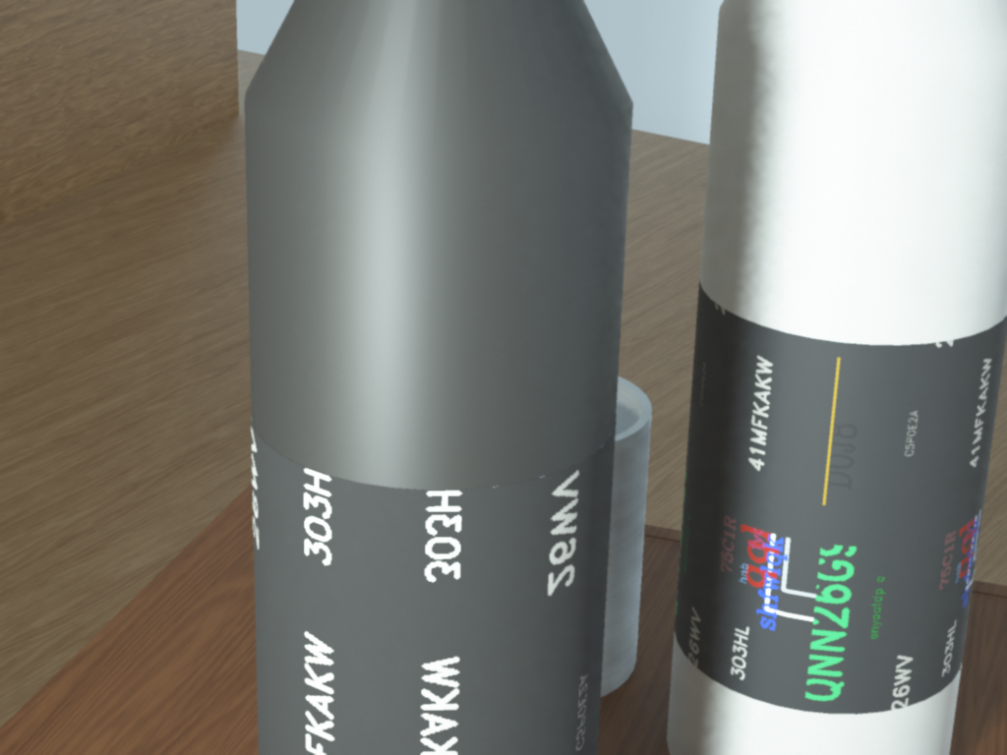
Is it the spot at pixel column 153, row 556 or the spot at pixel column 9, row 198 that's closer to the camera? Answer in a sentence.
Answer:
The spot at pixel column 153, row 556 is closer to the camera.
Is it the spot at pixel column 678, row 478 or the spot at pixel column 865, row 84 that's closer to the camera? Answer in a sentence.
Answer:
The spot at pixel column 865, row 84 is closer to the camera.
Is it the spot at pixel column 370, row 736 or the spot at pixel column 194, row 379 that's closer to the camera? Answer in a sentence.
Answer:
The spot at pixel column 370, row 736 is closer to the camera.
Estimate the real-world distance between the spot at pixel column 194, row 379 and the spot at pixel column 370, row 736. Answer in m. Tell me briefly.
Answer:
Close to 3.48 metres.
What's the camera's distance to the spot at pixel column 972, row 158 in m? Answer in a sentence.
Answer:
The camera is 0.51 metres from the spot at pixel column 972, row 158.
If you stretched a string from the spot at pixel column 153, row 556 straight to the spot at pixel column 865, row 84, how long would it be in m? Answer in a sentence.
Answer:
I get 2.82 metres.
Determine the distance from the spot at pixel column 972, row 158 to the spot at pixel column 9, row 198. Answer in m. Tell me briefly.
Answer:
Somewhere around 4.39 metres.
